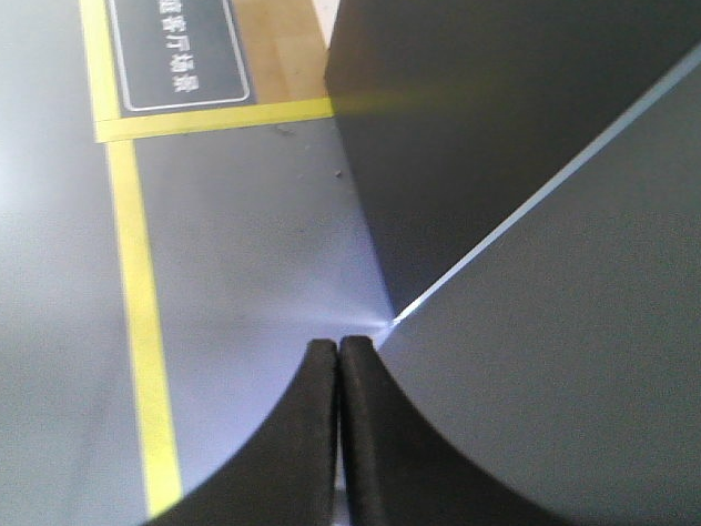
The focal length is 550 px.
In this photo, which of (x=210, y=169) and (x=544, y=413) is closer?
(x=544, y=413)

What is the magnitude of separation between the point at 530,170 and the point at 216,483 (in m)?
0.609

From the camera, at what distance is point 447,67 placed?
738mm

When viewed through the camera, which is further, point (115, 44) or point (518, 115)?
point (115, 44)

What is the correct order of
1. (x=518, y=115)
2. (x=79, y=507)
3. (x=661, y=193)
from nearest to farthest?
1. (x=661, y=193)
2. (x=518, y=115)
3. (x=79, y=507)

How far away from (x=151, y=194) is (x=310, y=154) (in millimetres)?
369

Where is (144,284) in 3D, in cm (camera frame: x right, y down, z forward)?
(-41.1, 4.3, 108.3)

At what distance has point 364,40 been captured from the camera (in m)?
1.026

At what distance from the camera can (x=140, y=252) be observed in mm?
1110

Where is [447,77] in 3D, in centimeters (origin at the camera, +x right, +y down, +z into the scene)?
(13.2, -25.4, 74.2)

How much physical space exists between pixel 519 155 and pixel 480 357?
257 mm

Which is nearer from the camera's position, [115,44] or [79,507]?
[79,507]

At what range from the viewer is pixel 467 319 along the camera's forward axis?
2.509 feet

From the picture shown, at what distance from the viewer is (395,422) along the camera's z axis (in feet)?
0.272

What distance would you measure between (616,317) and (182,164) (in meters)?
0.974

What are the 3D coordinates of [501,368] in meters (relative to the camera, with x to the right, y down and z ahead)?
(0.178, 0.125, 0.658)

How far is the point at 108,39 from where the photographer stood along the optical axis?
4.319ft

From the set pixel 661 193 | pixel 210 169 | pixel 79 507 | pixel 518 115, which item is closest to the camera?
pixel 661 193

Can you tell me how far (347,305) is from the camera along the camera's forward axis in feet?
3.793

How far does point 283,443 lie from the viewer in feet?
0.255

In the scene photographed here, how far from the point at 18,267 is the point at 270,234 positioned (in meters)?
0.494

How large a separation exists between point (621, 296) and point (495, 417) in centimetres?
22.3

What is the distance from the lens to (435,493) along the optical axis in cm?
6.4
